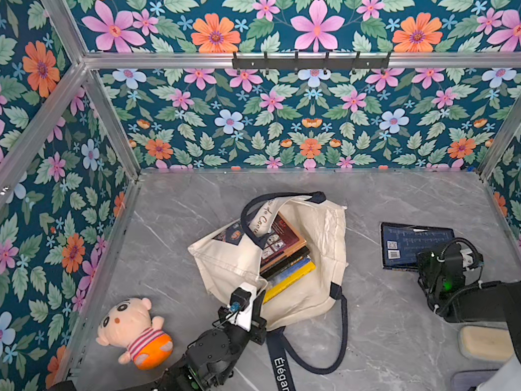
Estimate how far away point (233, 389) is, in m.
0.813
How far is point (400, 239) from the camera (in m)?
1.029
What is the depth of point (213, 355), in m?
0.609
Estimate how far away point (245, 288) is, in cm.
69.1
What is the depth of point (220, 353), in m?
0.614
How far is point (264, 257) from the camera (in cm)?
88.9
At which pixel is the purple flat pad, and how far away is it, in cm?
(461, 381), 78.7 cm
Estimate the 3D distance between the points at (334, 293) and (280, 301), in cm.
14.2
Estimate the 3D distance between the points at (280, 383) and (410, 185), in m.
0.722
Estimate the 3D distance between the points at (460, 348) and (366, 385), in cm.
23.6
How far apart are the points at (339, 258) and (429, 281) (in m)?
0.202
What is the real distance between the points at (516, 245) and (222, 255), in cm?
87.3
